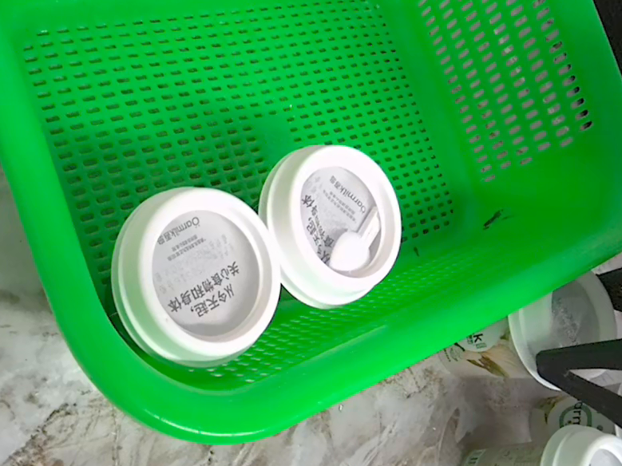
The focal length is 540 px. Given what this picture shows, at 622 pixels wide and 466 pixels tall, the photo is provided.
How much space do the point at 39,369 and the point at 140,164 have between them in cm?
11.8

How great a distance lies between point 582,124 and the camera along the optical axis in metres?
0.398

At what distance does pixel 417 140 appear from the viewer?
0.430 meters

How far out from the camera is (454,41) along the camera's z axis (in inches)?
17.18

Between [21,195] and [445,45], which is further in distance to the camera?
[445,45]

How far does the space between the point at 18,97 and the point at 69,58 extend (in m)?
0.127

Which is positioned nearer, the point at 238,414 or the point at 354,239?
the point at 238,414

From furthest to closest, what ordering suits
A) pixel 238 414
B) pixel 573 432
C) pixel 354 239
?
pixel 573 432 > pixel 354 239 > pixel 238 414

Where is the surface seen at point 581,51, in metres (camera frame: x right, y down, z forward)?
(0.153, -0.097, 0.397)

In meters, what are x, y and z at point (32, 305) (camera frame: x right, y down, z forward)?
(-0.135, 0.032, 0.237)

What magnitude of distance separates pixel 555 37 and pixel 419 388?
220 mm

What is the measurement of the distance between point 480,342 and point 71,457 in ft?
0.837

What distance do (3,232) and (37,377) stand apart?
0.228 feet

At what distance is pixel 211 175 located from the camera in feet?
1.036

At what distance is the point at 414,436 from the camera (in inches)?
14.16

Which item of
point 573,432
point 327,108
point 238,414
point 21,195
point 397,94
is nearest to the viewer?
point 21,195

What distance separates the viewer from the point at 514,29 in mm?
415

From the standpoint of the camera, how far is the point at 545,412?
0.421 metres

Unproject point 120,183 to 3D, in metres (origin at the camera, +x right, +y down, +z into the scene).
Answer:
(-0.102, -0.025, 0.279)

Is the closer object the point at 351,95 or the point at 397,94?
the point at 351,95

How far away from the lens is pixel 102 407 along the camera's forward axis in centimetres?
24.3

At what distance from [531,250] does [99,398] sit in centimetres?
24.7

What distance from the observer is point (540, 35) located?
406mm
